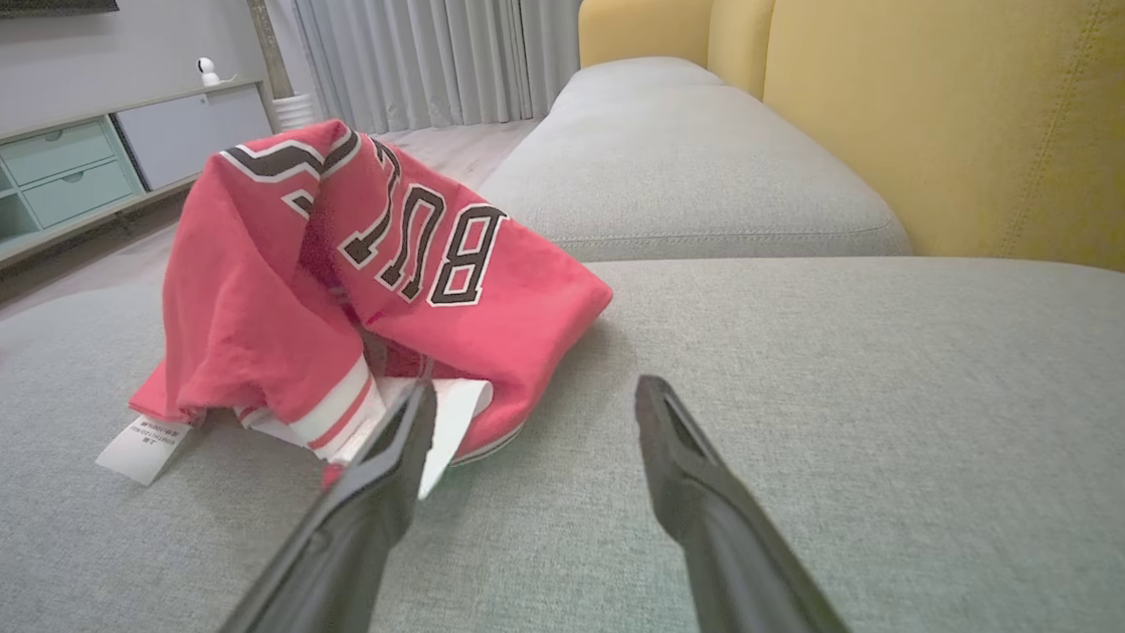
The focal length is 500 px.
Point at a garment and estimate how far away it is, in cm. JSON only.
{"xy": [338, 250], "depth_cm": 20.6}
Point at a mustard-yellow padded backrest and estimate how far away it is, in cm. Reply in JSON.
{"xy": [967, 68], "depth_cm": 47.6}
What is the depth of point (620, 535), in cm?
18.0
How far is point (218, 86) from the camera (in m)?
2.331
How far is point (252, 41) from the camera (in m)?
2.975
